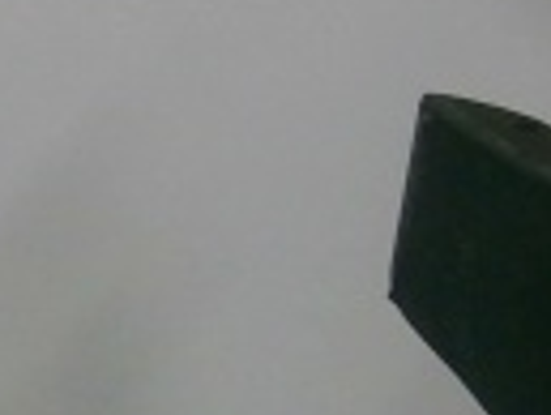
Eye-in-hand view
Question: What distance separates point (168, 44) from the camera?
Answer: Approximately 22.3cm.

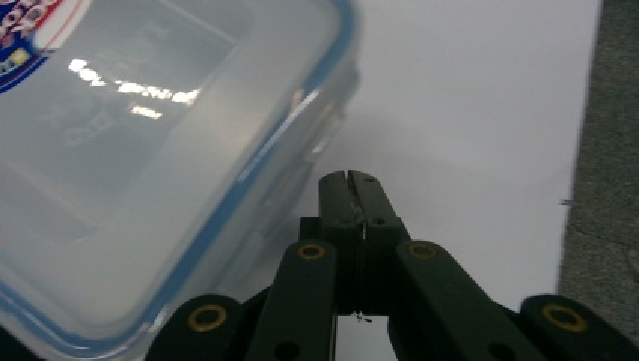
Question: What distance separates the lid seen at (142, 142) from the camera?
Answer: Approximately 16.9cm.

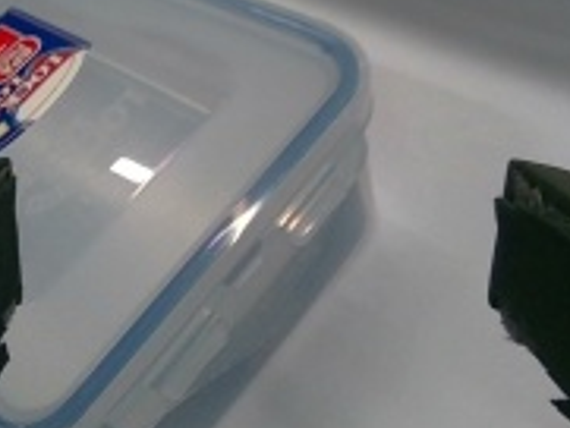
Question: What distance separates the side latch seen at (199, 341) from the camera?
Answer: Approximately 14.6cm.

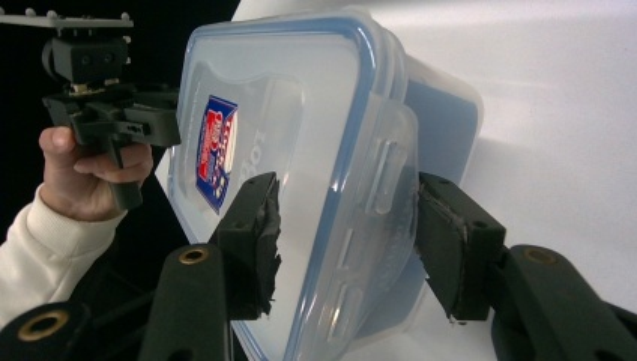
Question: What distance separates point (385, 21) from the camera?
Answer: Approximately 23.2cm.

